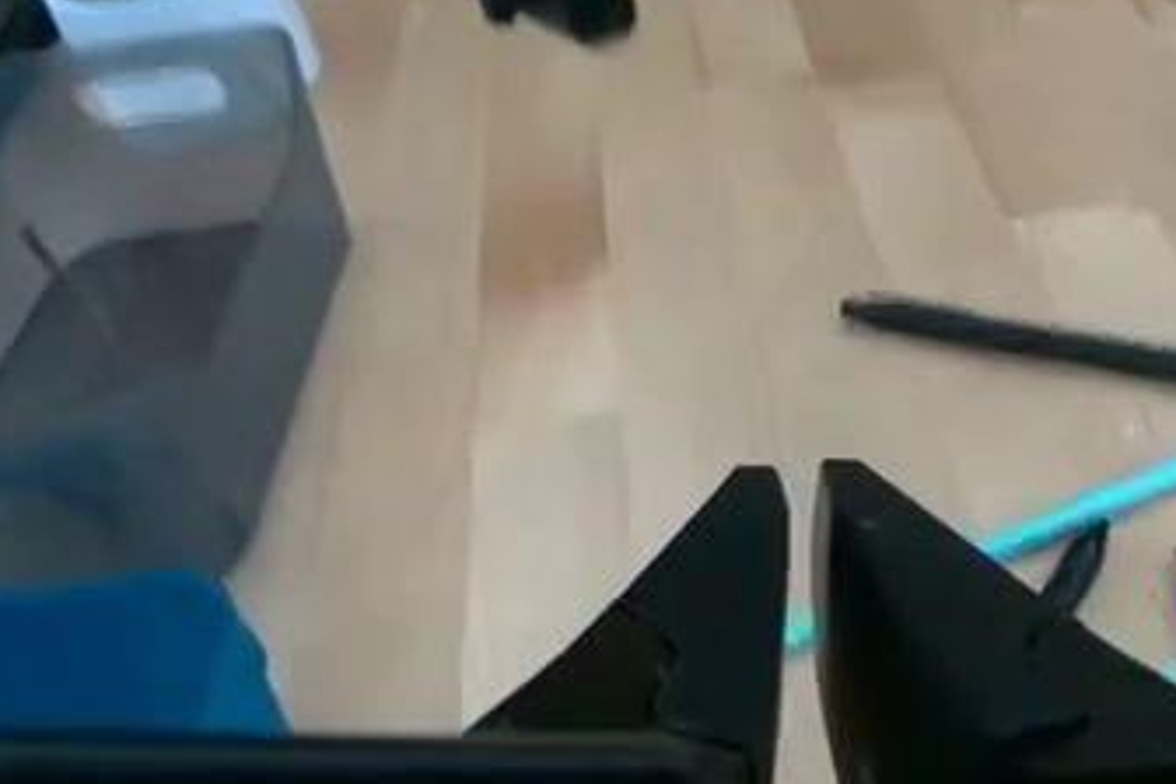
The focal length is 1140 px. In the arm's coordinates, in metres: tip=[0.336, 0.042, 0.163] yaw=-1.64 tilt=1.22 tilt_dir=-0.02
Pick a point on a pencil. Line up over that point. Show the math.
Pencil: at (922, 320)
Where the gripper would land: below the image
Gap right in the image ≈ 0.037 m
Gap up in the image ≈ 0.202 m
Image right, in the arm's axes = (cos(yaw), sin(yaw)) = (cos(-1.64), sin(-1.64)) = (-0.069, -0.998)
Image up, in the arm's axes = (-sin(yaw), cos(yaw)) = (0.998, -0.069)
Move = gap right × image right + gap up × image up = 0.037 × (-0.069, -0.998) + 0.202 × (0.998, -0.069) = (0.199, -0.051) m
Goal = tip + move = (0.336, 0.042) + (0.199, -0.051) = (0.535, -0.009) m
Length of the move = √(0.199² + (-0.051)²) = 0.205 m
Lined up to begin with (within 0.02 m)? 0.205 ≥ 0.02, so no
